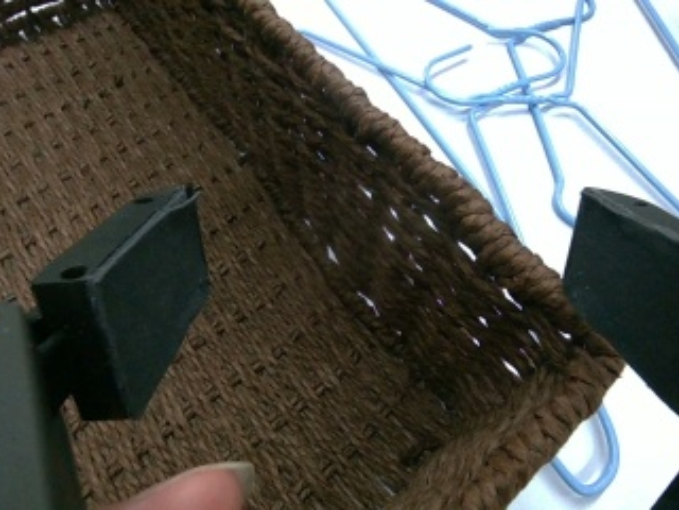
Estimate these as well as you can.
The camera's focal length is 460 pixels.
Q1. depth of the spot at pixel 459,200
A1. 4.5 inches.

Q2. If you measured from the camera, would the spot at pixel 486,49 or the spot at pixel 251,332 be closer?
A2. The spot at pixel 251,332.

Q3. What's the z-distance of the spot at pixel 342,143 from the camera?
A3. 5.8 inches.

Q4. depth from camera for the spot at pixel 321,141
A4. 6.4 inches.

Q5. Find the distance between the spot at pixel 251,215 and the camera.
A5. 9.8 inches.

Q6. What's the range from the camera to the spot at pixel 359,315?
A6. 8.6 inches.

